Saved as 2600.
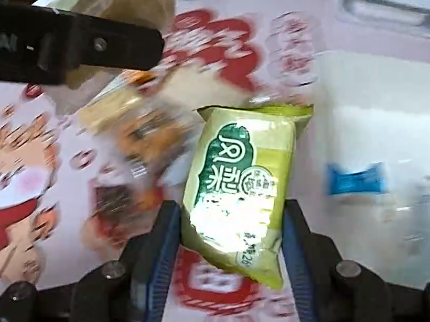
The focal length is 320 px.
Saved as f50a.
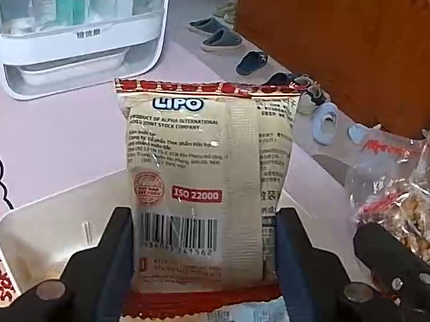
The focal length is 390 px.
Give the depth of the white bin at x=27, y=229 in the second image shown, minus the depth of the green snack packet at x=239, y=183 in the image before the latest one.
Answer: 7.1 inches
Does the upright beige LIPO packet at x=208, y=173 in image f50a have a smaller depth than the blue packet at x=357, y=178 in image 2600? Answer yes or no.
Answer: yes
